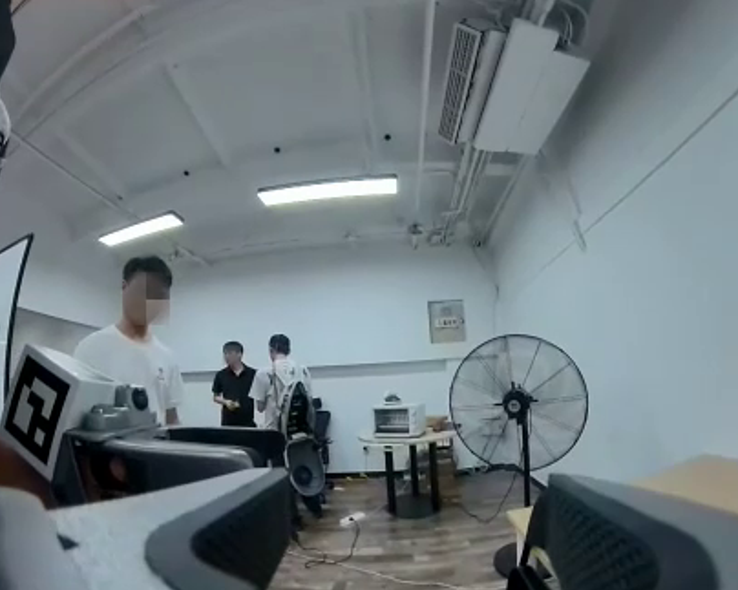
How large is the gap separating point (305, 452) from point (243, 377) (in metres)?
1.039

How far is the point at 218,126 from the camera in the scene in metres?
2.410

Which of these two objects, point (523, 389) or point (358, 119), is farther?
point (358, 119)

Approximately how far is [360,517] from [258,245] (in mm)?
3528

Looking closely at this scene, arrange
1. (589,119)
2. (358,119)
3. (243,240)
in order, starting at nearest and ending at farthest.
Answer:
(589,119), (358,119), (243,240)

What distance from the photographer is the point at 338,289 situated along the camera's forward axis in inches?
150.08

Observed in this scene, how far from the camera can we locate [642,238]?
44.69 inches

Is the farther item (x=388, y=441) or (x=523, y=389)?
(x=388, y=441)

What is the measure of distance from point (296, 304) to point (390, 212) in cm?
172.3

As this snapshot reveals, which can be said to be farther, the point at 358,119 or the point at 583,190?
the point at 358,119

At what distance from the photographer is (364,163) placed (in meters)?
2.922

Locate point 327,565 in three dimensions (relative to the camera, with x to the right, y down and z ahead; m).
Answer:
(-0.348, 1.767, 1.327)

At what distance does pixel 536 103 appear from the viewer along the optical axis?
5.041 feet

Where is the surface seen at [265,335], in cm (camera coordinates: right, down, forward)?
(-142.0, 52.1, 372.4)

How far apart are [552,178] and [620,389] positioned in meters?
1.758

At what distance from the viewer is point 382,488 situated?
8.737 feet

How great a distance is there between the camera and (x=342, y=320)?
3.675 metres

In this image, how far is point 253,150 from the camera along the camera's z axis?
107.14 inches

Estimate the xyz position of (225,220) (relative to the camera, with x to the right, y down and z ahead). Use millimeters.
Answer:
(-1885, -1016, 3550)

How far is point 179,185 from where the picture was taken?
2.960 m

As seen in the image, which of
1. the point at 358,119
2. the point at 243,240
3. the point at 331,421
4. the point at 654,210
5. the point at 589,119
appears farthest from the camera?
the point at 243,240

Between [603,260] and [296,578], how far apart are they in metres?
2.919

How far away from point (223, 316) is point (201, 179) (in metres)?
1.881
